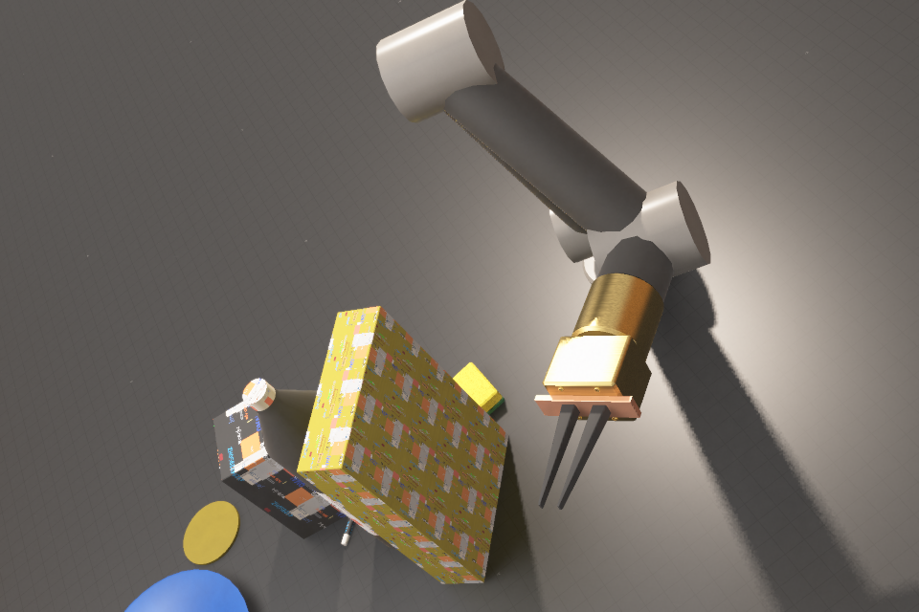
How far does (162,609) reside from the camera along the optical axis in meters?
1.65

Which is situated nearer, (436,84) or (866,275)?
(436,84)

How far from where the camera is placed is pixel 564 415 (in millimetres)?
1076

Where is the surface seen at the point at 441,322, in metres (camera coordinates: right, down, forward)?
(-0.023, 0.022, 1.691)

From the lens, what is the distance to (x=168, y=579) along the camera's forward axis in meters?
1.65

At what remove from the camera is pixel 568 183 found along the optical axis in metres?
1.15

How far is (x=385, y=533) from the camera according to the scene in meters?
1.36

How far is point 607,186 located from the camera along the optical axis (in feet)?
3.78

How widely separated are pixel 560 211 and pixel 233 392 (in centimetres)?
63.1

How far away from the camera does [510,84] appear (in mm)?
1151

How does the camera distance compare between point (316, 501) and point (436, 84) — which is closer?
point (436, 84)

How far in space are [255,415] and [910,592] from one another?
746mm

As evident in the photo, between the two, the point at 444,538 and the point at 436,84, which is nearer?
the point at 436,84

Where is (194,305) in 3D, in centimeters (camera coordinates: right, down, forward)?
(-40.5, -0.1, 196.8)

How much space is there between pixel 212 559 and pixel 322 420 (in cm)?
46.9

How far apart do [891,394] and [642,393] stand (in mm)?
370

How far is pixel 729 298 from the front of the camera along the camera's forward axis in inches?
58.48
